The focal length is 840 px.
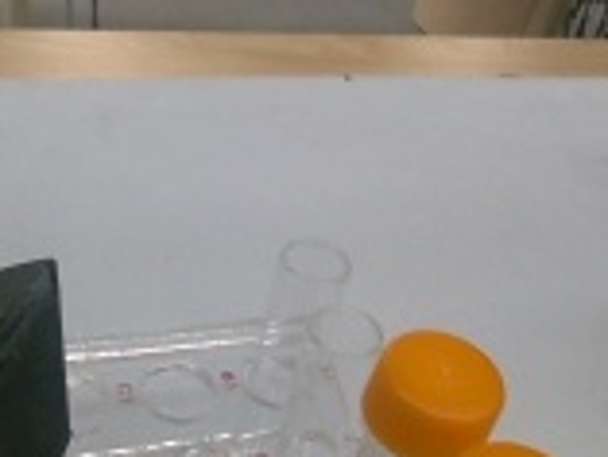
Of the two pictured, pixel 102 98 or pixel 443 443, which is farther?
pixel 102 98

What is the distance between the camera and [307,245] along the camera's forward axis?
0.584ft

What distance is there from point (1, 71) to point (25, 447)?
0.426 m

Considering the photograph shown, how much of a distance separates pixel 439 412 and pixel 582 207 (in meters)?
0.333

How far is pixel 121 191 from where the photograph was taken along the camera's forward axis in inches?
14.33

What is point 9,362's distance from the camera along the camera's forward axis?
0.074 metres

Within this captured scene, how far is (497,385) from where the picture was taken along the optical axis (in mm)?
133

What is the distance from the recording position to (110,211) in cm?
35.0

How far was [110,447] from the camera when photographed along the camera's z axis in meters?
0.169

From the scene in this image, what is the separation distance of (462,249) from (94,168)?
0.168m

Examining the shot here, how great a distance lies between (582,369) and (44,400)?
284 millimetres

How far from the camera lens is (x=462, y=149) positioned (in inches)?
18.07

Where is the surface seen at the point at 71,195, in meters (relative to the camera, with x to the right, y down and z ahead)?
(-0.099, -0.013, 0.354)

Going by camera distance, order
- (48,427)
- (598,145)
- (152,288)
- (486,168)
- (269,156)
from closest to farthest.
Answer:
(48,427)
(152,288)
(269,156)
(486,168)
(598,145)

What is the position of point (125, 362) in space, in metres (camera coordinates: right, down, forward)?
(-0.040, 0.030, 0.186)

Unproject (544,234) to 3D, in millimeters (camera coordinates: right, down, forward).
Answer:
(113, 4, 406)

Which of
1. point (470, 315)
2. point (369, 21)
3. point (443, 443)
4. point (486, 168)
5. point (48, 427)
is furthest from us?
point (369, 21)

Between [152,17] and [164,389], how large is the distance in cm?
212.7

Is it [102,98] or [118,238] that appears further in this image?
[102,98]

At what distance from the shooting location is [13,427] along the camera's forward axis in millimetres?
76

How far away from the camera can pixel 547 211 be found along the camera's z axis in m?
0.424

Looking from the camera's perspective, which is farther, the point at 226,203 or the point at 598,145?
the point at 598,145

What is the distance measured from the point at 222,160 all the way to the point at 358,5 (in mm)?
2252
